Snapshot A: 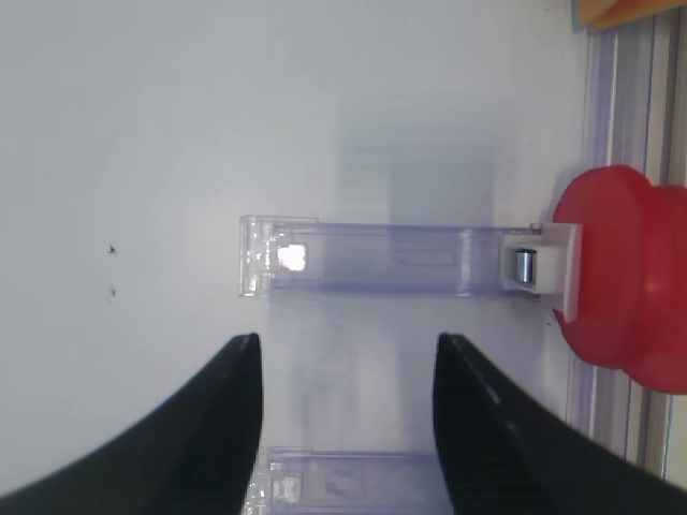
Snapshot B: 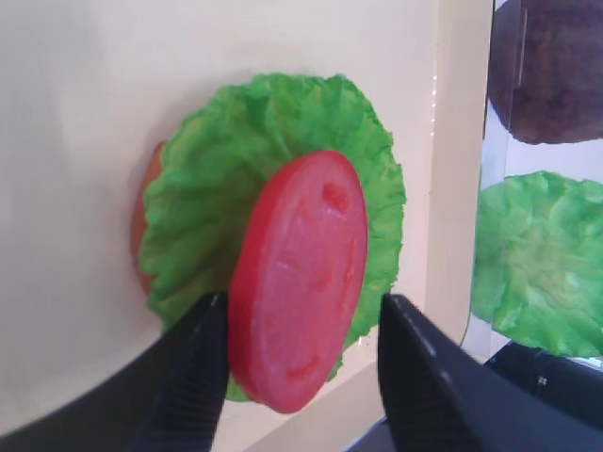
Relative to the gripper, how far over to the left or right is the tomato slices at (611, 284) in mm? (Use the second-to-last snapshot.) My estimate is 97 mm right.
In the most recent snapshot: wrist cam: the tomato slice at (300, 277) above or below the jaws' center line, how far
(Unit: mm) Target offset 8 mm up.
